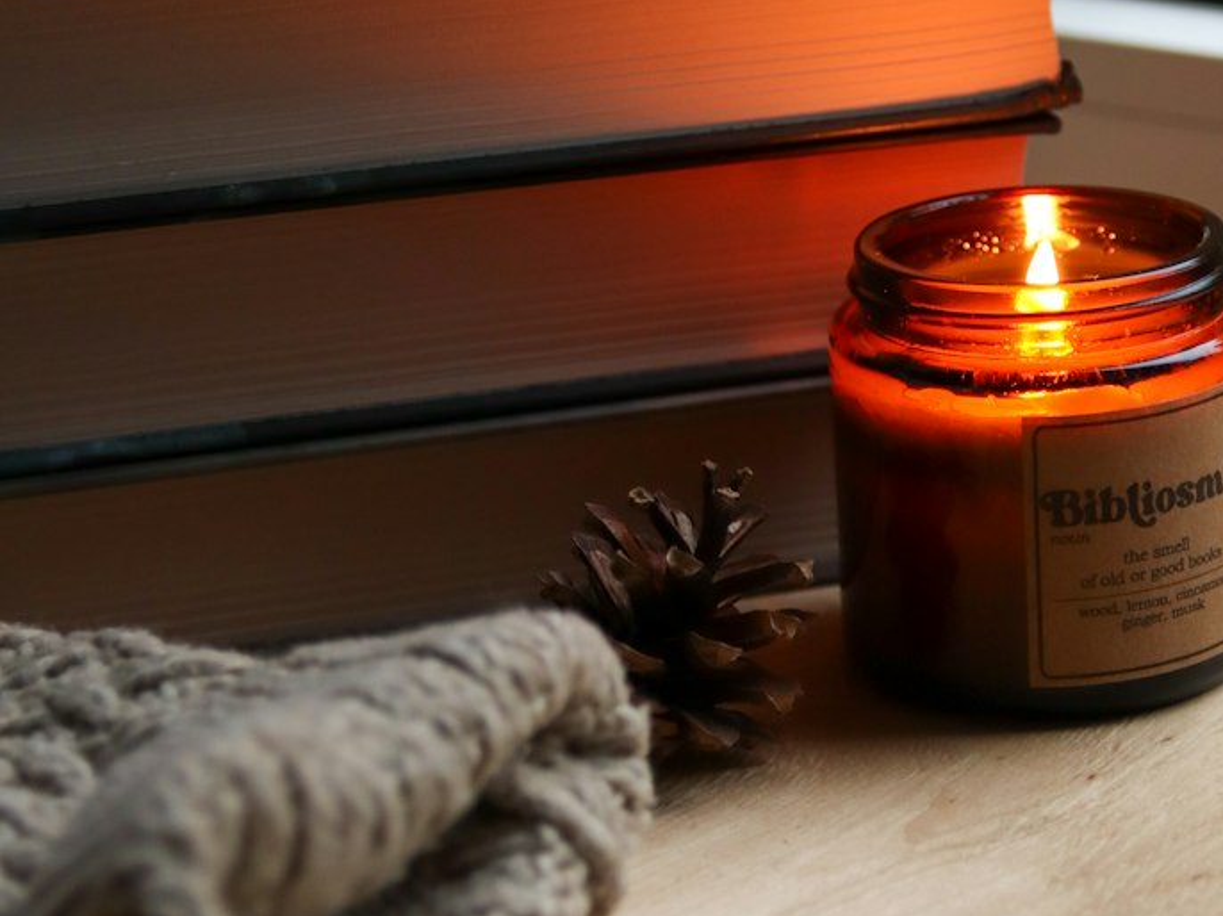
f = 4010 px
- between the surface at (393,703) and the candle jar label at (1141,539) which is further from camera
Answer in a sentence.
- Comparing the surface at (393,703) with the candle jar label at (1141,539), the object at greater depth is the candle jar label at (1141,539).
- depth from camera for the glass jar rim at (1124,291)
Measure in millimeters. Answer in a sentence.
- The glass jar rim at (1124,291) sits 640 millimeters from the camera.
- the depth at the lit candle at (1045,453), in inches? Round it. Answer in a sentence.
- Seen from the camera, the lit candle at (1045,453) lies at a depth of 25 inches.
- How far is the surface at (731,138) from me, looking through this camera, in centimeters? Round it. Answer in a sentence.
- The z-distance from the camera to the surface at (731,138) is 68 centimeters.
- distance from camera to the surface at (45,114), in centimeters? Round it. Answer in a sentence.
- The distance from the camera to the surface at (45,114) is 66 centimeters.
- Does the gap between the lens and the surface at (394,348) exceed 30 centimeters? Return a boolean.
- True
